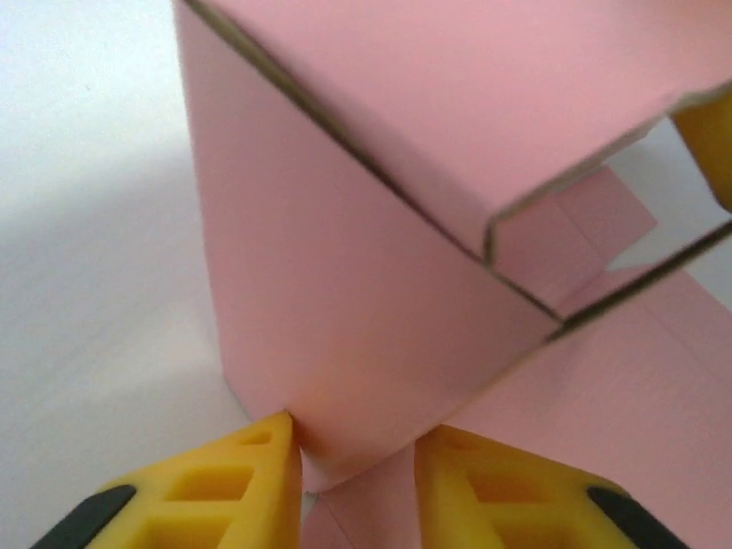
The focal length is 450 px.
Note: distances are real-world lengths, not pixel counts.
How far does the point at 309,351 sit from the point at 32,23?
174mm

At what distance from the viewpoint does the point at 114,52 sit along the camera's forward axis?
0.164 meters

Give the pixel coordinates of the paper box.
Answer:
(343,286)

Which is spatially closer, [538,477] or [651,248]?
[538,477]

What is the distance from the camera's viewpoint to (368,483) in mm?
122

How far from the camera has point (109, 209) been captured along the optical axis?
13.6 cm

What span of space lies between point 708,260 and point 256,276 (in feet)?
0.702

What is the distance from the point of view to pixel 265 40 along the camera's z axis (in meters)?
0.042

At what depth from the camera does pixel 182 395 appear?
0.118m

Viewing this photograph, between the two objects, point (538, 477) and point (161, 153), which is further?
point (161, 153)

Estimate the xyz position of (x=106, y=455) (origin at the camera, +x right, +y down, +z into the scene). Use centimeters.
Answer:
(-6.2, 4.4, 10.7)

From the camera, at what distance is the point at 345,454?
88 millimetres

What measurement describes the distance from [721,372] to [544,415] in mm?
83

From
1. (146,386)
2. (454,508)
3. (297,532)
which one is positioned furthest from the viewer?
(146,386)

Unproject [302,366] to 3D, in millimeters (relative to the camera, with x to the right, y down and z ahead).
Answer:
(-10, 15, 75)

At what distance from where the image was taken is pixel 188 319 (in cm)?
12.8

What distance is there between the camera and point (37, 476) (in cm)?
10.2

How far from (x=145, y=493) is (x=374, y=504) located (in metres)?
0.074
